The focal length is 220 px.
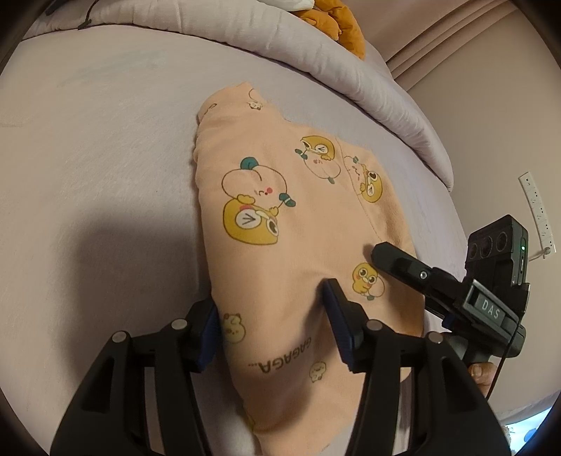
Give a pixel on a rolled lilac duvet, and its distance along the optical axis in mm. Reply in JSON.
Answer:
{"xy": [350, 81], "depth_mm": 282}

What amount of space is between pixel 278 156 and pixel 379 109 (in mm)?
339

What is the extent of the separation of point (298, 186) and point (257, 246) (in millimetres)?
53

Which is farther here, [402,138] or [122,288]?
[402,138]

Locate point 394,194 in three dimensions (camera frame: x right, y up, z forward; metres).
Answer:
(0.107, 0.033, 0.182)

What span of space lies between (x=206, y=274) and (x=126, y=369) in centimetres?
6.4

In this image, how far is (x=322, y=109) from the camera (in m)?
0.252

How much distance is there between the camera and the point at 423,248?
26.6cm

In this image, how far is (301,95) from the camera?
24.0 cm

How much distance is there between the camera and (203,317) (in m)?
0.080

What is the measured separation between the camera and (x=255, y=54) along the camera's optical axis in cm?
23.3

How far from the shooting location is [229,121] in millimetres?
120

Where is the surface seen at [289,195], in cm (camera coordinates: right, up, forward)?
(0.5, 2.0, 12.4)

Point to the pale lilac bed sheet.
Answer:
(98, 147)

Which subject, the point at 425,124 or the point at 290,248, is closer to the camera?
the point at 290,248

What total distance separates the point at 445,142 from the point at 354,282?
1318mm

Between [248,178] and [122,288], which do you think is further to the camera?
[248,178]

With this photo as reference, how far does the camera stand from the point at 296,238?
117 mm

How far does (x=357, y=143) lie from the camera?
26.8 cm
